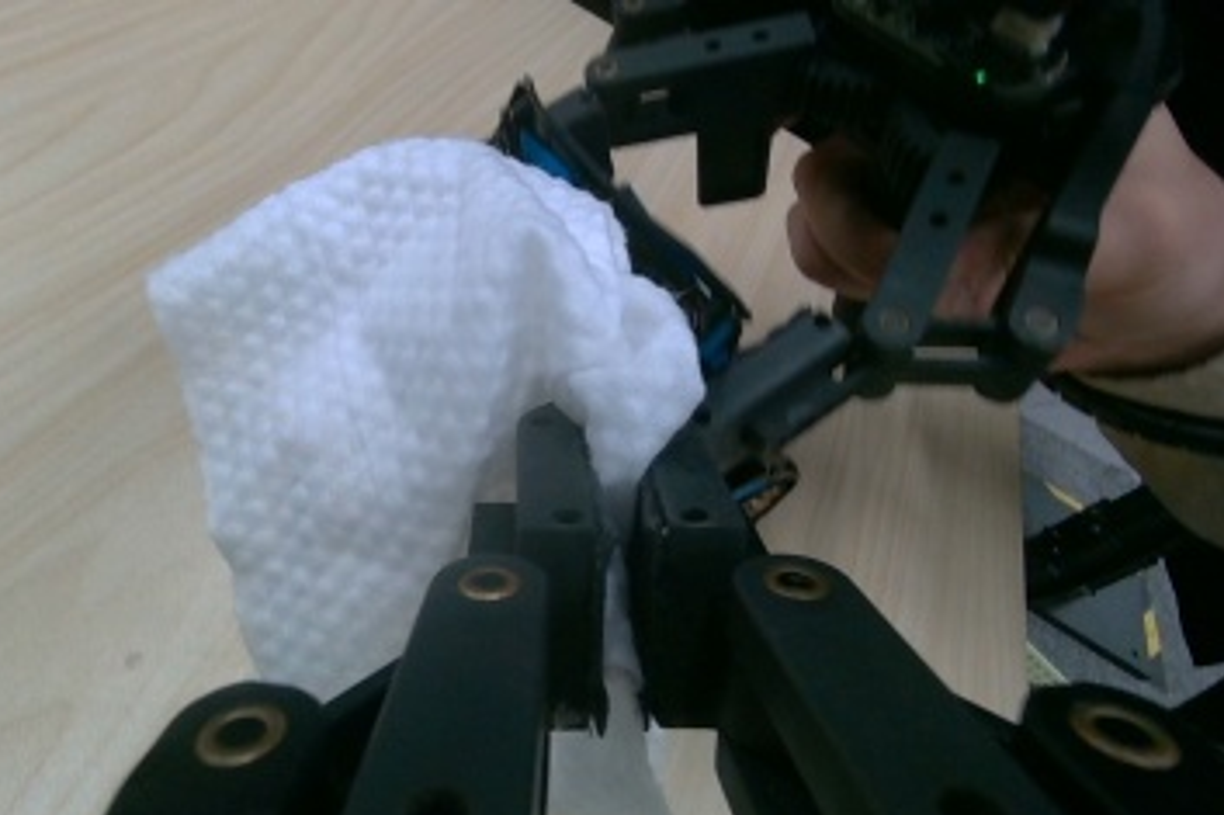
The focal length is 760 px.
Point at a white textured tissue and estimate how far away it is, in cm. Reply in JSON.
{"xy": [417, 299], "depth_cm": 10.1}
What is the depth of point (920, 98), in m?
0.147
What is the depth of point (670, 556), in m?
0.075
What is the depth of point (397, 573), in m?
0.110
